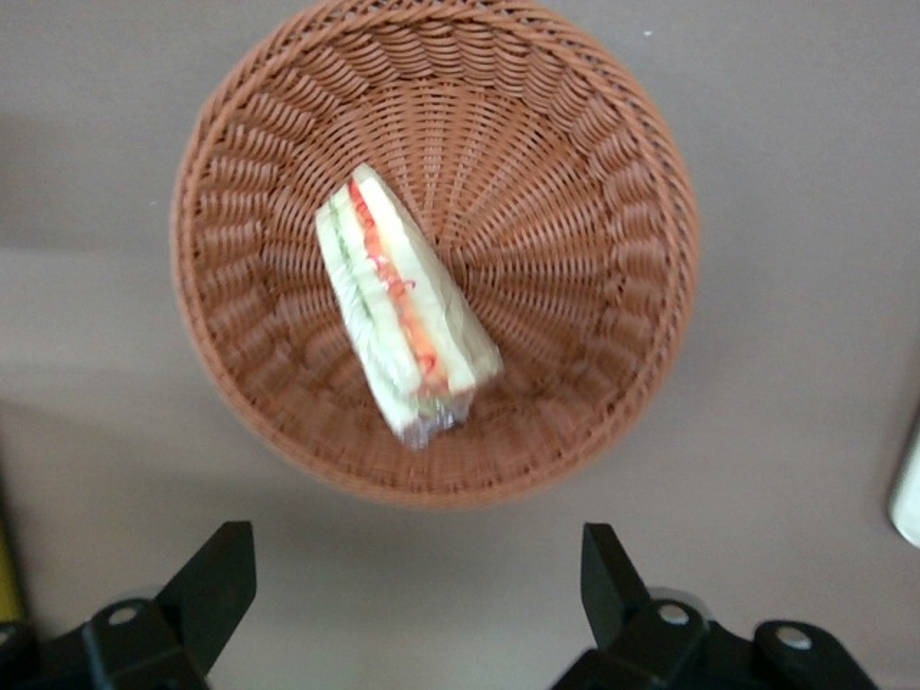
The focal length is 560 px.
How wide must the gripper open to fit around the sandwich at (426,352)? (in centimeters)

6 centimeters

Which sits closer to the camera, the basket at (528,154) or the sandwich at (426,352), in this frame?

the sandwich

